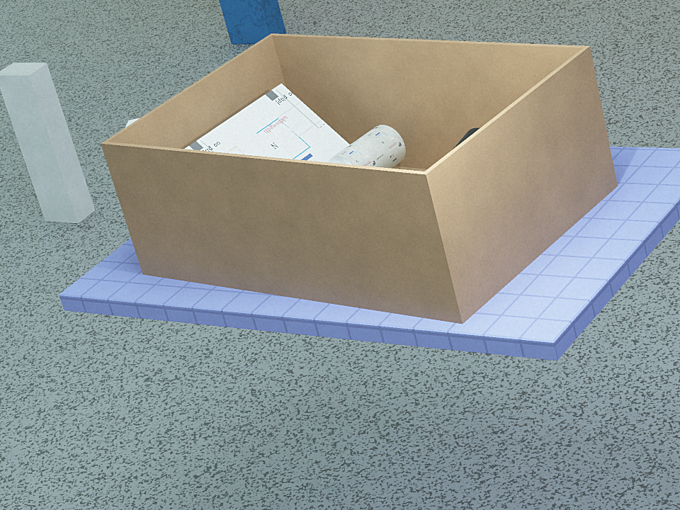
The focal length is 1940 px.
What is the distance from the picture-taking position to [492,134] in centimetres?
255.6

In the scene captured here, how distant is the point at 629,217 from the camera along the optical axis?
2706 millimetres

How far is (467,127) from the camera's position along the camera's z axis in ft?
9.588

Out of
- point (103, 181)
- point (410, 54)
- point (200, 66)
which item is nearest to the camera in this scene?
point (410, 54)

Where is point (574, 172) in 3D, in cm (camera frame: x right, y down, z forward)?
(32.8, -11.5, 271.6)

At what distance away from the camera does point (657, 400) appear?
3440mm

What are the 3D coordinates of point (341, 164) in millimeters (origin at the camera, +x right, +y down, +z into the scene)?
(2, -118, 2549)

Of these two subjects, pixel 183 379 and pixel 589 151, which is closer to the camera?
pixel 589 151

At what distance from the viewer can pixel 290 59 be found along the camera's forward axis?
10.128 feet

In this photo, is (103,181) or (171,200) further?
(103,181)

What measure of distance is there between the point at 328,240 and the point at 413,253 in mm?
145

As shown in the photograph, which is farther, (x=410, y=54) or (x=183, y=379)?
(x=183, y=379)

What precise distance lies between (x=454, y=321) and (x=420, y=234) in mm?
130

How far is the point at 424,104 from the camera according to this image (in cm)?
295.3

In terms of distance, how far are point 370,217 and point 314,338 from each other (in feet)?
4.678

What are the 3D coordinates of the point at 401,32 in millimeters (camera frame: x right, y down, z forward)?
(175, -629, 5486)

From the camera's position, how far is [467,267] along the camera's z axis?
8.347ft

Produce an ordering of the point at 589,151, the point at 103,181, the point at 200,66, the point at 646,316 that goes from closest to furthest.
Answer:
the point at 589,151 < the point at 646,316 < the point at 103,181 < the point at 200,66

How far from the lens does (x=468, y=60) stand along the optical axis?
112.39 inches

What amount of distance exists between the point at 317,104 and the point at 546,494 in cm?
76.5

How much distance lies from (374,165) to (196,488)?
916 millimetres

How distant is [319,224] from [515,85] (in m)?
0.400

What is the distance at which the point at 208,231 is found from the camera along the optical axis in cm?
278.2
